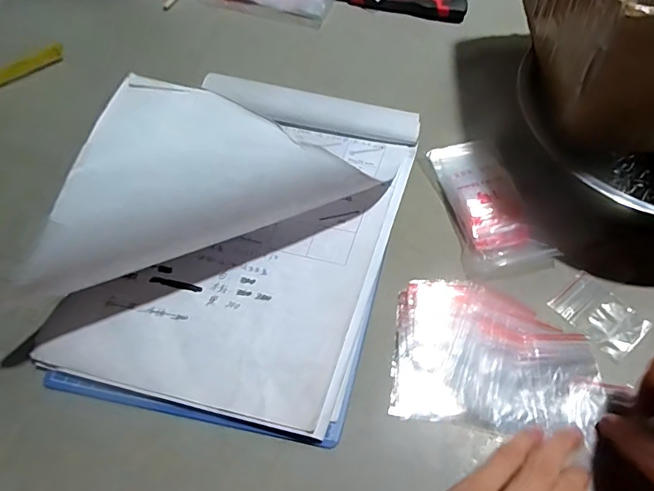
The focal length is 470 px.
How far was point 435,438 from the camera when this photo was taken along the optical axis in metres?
0.31

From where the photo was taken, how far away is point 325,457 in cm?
31.1

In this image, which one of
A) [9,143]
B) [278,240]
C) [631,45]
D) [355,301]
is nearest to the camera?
[631,45]

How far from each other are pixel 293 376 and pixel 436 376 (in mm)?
101

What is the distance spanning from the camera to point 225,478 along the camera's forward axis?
30.7cm

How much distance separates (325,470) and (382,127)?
0.30 metres

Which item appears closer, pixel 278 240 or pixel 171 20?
pixel 278 240

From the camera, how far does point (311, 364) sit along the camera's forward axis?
0.34 metres

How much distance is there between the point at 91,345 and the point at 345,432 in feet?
0.63

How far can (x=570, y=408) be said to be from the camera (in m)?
0.31

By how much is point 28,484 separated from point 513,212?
1.310 ft

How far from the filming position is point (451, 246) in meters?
0.40

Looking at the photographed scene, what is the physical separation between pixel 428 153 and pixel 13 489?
0.40m

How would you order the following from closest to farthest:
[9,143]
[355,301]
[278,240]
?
[355,301] < [278,240] < [9,143]

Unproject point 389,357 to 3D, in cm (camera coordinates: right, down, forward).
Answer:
(4.8, 8.4, 34.6)

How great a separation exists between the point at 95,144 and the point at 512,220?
30.9 centimetres

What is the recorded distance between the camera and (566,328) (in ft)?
1.13

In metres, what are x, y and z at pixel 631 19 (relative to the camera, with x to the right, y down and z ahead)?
(0.182, -0.135, 0.271)

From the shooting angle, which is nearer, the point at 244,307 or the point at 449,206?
the point at 244,307

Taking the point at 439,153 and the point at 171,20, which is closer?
the point at 439,153

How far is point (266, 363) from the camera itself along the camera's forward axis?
0.34 meters

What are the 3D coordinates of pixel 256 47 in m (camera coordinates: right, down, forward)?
(-0.076, -0.225, 0.582)

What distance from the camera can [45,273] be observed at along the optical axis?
1.013 feet
